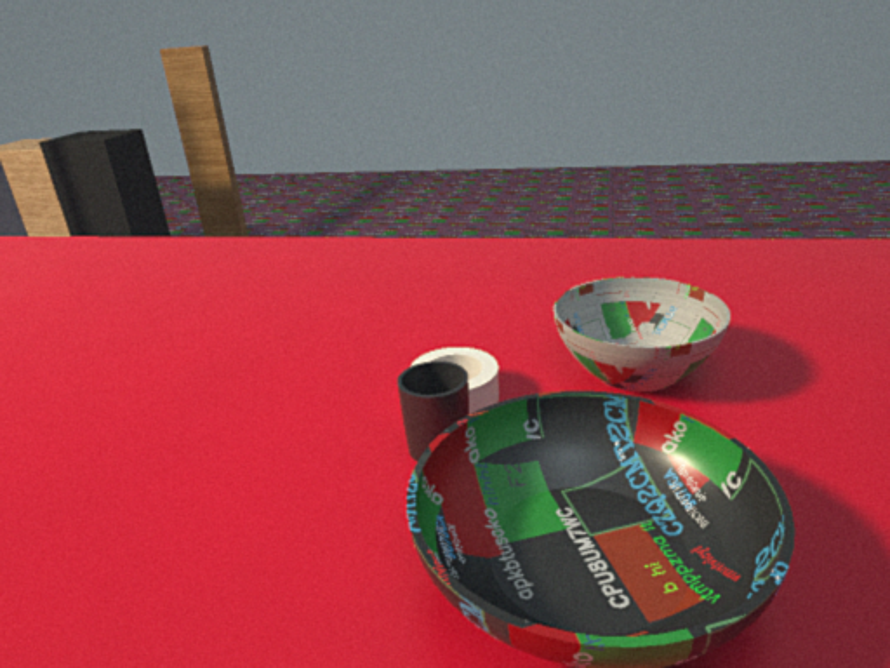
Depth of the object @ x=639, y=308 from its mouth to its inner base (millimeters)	35
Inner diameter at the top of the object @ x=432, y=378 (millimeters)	30
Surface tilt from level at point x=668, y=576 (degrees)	0
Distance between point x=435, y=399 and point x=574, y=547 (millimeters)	86
